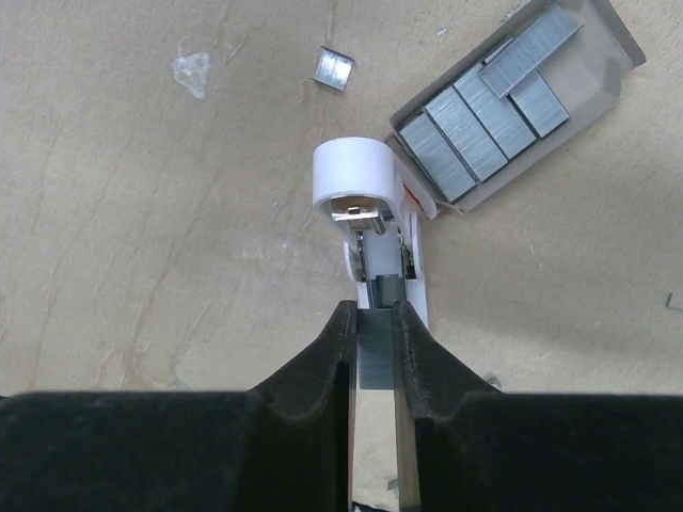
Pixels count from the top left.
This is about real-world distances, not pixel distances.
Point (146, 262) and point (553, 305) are 18 cm apart.
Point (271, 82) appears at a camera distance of 18 cm.
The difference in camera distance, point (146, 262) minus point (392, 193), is 9 cm.
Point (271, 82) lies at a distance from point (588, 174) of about 13 cm.
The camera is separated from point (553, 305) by 18 cm.
